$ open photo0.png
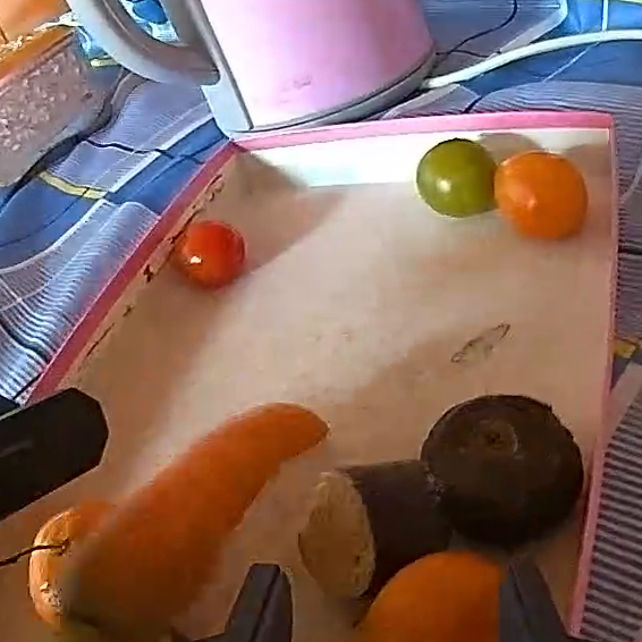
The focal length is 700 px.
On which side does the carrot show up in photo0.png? Left
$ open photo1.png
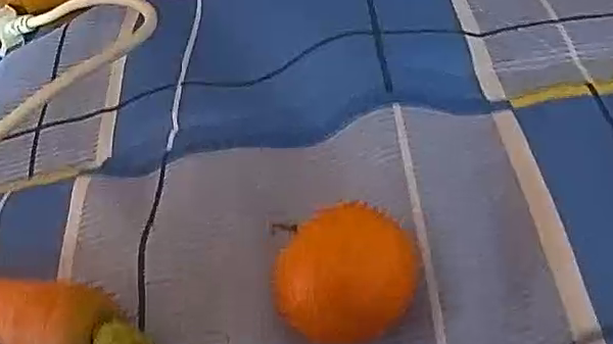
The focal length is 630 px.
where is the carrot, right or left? Left
